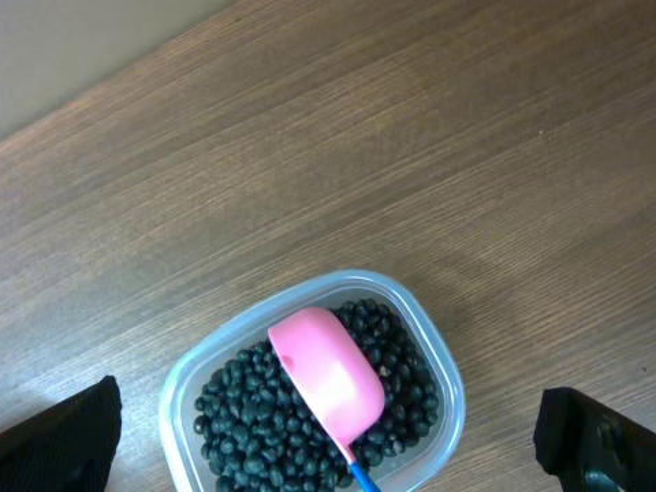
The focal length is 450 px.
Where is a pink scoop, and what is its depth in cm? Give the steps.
Position in the image: (335, 380)
Opposite edges: (292, 315), (368, 429)
Span in pixels = √((368 − 292)² + (429 − 315)²) = 137 px
Physical span ≈ 7.1 cm
Depth = focal length × physical span / span in pixels = 450 × 7.1 / 137 = 23.3 cm
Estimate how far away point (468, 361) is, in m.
0.290
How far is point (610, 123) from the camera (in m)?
0.312
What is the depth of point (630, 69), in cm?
31.9
